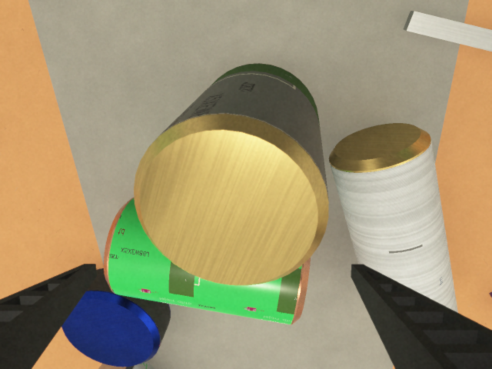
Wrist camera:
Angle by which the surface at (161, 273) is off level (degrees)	16
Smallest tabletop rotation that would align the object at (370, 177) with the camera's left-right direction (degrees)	70
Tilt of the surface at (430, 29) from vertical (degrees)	90
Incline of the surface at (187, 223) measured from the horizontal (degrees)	0
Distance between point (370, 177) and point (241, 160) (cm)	8.6
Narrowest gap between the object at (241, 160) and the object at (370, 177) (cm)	0.7
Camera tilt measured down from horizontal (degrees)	61
